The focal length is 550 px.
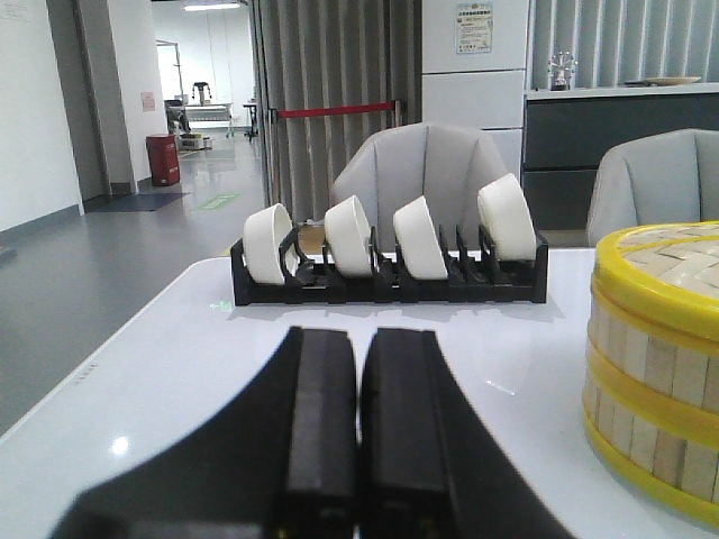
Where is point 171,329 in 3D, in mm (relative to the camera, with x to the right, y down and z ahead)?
(-226, 102, 661)

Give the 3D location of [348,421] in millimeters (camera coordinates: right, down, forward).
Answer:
(-2, 27, 86)

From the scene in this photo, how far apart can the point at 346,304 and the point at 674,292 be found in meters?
0.431

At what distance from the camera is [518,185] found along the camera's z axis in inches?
26.95

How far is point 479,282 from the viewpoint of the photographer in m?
0.706

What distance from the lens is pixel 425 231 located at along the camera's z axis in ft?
2.234

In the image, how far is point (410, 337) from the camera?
0.109 m

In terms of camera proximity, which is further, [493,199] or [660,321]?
[493,199]

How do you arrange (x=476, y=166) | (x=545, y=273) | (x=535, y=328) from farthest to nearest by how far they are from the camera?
(x=476, y=166) > (x=545, y=273) > (x=535, y=328)

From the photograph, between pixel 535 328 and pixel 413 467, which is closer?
pixel 413 467

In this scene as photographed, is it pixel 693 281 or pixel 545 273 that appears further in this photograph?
pixel 545 273

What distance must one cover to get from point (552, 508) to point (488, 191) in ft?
1.393

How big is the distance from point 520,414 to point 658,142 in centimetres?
80.8

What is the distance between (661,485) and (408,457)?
362mm

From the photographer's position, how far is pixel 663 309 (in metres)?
0.339

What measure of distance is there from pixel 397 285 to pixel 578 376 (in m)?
0.263

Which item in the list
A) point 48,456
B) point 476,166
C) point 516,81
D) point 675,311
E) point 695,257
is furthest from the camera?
point 516,81

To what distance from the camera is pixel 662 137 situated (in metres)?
1.068

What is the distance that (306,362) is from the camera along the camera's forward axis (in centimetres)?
9.8

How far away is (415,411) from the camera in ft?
0.288

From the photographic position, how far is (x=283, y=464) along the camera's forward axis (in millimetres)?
74

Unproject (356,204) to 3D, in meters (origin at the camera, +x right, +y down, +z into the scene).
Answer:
(-0.005, -0.055, 0.758)

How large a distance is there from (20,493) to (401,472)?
0.431 metres
